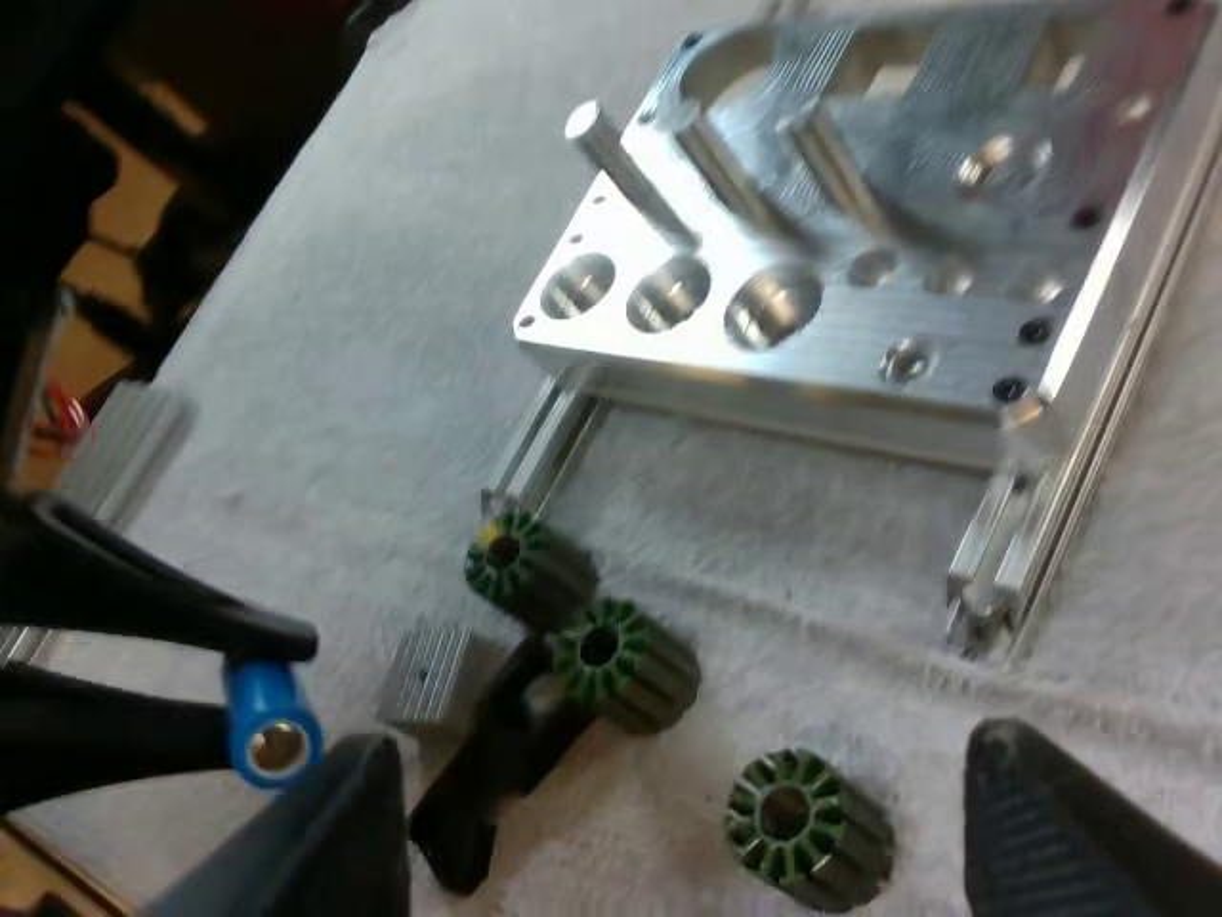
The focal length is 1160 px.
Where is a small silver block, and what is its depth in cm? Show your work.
Position in the image: (430, 673)
Endpoints: (415, 736), (463, 628)
Size in pixels = sqrt((463 - 415)^2 + (736 - 628)^2) = 118 px
Actual size ≈ 4.7 cm
Depth = focal length * actual size / size in pixels = 1160 * 4.7 / 118 = 46.2 cm
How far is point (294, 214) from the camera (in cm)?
79.1
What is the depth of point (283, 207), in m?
0.807
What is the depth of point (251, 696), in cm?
25.6
